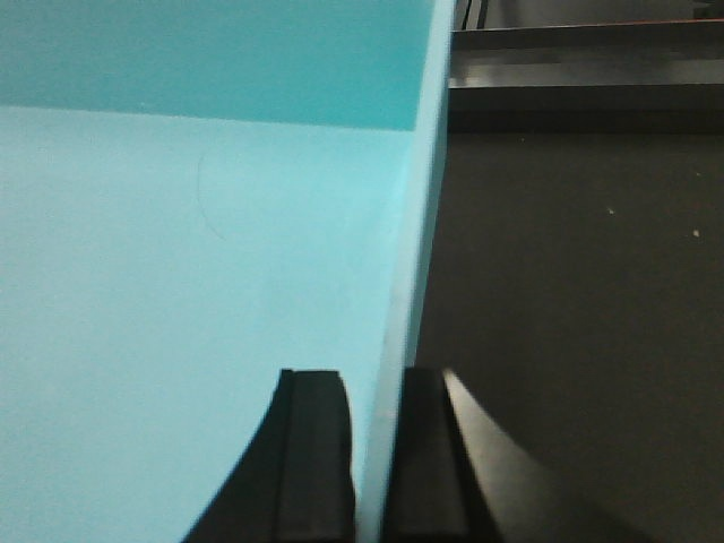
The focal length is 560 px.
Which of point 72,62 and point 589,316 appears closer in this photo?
point 72,62

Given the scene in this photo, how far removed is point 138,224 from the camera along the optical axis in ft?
0.73

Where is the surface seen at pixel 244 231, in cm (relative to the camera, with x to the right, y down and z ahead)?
(-4.5, -0.8, 21.7)

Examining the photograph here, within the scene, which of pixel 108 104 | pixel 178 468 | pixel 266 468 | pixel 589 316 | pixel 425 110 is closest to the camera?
pixel 266 468

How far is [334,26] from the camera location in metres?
0.20

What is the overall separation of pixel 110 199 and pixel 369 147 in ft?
0.35

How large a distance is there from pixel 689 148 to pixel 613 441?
1.368 feet

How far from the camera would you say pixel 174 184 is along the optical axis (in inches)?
8.88

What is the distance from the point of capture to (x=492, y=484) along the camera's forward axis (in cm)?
7.6

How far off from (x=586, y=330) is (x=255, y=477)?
55.3 centimetres

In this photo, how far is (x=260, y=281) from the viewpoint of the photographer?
212 mm

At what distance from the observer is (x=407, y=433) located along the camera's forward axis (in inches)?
3.71

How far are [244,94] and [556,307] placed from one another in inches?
18.64

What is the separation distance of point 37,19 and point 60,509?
0.581ft

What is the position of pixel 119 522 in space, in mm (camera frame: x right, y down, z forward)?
(-79, 88, 185)

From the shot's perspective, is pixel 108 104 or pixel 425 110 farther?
pixel 108 104

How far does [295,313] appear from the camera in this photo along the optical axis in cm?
20.4

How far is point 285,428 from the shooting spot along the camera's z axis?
92mm

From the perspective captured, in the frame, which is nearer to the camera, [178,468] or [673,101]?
[178,468]

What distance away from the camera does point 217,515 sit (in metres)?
0.07

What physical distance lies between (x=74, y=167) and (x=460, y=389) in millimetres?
196

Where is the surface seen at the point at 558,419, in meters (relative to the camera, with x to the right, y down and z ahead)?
(0.181, 0.153, 0.518)

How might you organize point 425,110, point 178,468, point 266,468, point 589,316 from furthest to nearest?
point 589,316
point 178,468
point 425,110
point 266,468
